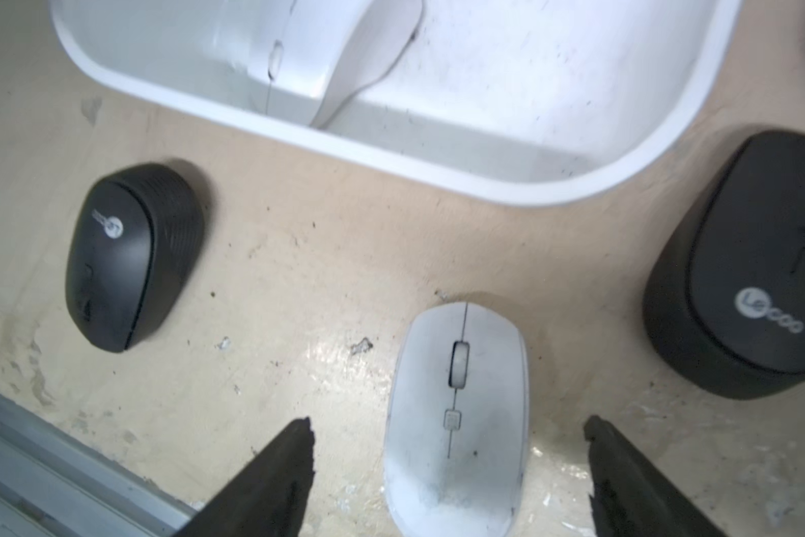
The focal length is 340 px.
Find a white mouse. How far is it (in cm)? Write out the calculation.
Location: (460, 396)
Opposite edges: (387, 424), (527, 436)
Apparent span = sqrt((527 - 387)^2 + (436 - 424)^2) = 141 px
Actual span ≈ 5.6 cm
Depth = focal length * actual span / apparent span = 340 * 5.6 / 141 = 13.5 cm
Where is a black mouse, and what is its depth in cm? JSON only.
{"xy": [762, 277], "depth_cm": 11.9}
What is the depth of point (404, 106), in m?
0.178
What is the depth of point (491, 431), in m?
0.134
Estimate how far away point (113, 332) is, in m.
0.182
